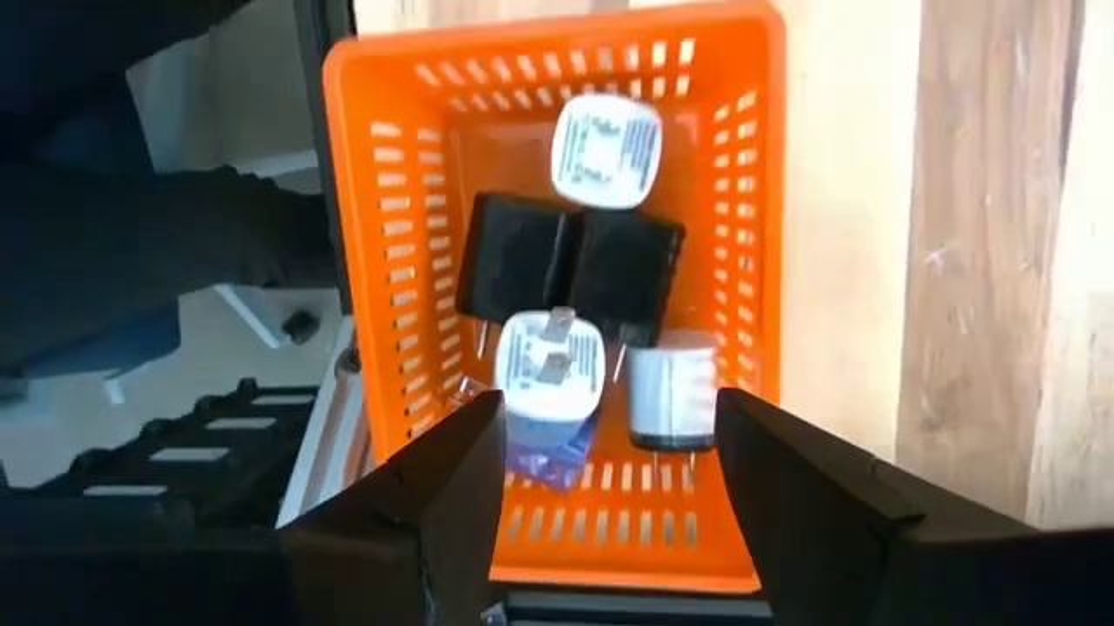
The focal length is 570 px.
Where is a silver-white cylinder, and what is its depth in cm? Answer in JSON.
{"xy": [672, 392], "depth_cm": 17.5}
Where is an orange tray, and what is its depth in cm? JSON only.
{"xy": [749, 207], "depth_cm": 15.0}
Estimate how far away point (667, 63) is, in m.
0.152
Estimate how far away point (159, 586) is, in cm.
3.5
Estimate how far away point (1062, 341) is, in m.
0.185
